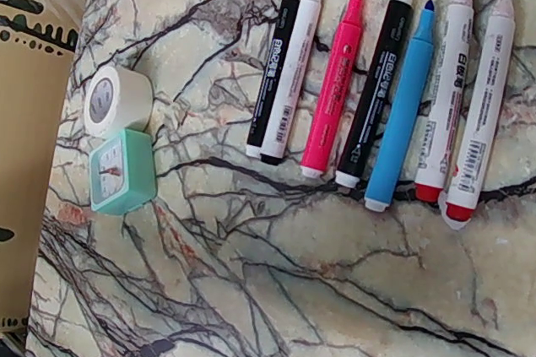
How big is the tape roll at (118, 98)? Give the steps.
Real span ≈ 5.8 cm
Opposite edges: (118, 66), (118, 130)
Span in the image = 130 - 66 = 64 px
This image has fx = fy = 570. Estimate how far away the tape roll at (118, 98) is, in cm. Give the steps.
Depth = focal length × real span / span in the image = 570 × 5.8 / 64 = 51.7 cm
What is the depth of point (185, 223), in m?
0.44
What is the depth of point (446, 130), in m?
0.28
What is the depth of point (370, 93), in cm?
31.9
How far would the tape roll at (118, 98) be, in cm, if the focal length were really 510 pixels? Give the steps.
Depth = focal length × real span / span in the image = 510 × 5.8 / 64 = 46.2 cm
